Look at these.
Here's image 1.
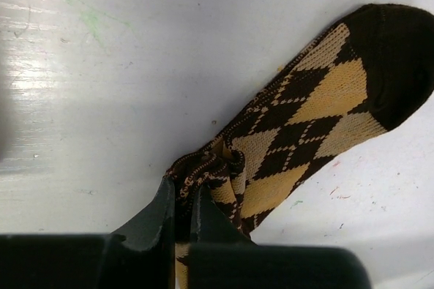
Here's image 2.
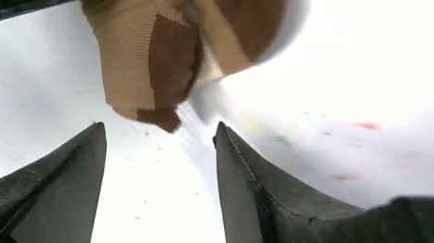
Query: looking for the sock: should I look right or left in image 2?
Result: left
